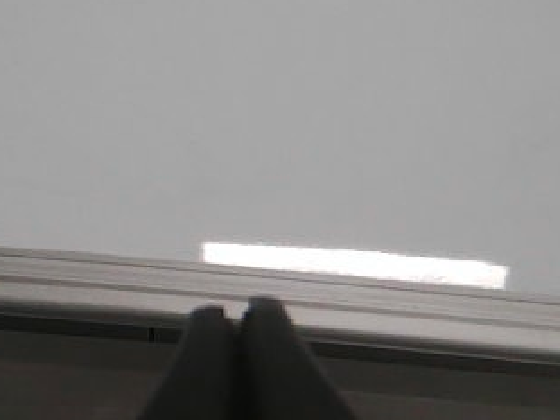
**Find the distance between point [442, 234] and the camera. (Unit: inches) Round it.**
11

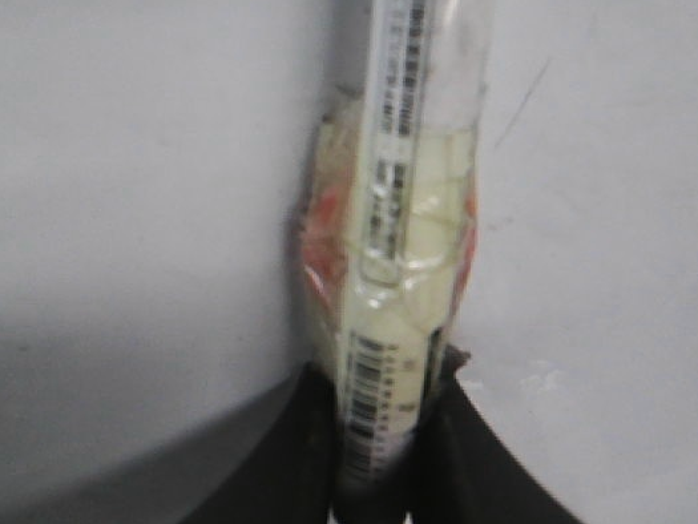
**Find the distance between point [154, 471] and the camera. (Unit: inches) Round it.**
5

